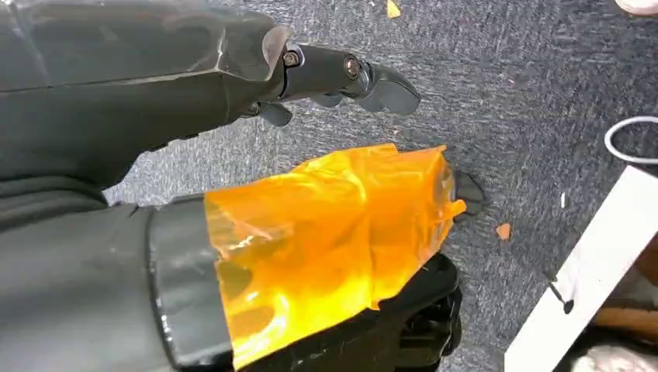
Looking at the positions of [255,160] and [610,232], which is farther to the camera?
[255,160]

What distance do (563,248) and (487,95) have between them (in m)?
0.294

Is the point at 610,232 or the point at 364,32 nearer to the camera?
the point at 610,232

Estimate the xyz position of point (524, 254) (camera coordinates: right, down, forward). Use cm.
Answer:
(35.6, 12.0, 60.5)

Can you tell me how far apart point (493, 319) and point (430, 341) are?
0.522 meters

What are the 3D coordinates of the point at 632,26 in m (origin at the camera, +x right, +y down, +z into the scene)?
(0.435, -0.231, 0.479)

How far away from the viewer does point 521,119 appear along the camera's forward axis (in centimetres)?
56.6

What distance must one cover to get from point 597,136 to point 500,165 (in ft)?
0.471

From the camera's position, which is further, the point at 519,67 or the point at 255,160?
the point at 255,160

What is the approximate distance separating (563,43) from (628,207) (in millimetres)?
264

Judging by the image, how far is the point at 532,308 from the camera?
61.8cm

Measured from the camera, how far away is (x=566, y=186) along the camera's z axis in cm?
55.2

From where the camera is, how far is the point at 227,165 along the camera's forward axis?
95.5cm

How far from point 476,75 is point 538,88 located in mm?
101

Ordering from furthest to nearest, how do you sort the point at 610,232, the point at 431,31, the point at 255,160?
the point at 255,160 > the point at 431,31 > the point at 610,232

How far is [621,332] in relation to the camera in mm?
496

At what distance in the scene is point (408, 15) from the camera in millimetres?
633

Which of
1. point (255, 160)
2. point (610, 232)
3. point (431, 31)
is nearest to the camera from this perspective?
point (610, 232)

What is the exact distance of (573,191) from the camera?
0.549m

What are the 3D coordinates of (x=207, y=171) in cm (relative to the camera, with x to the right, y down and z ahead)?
(-35.8, -4.9, 100.3)

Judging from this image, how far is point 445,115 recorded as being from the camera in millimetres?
629

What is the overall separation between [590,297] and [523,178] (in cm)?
21.2

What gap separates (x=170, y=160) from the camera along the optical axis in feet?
3.529
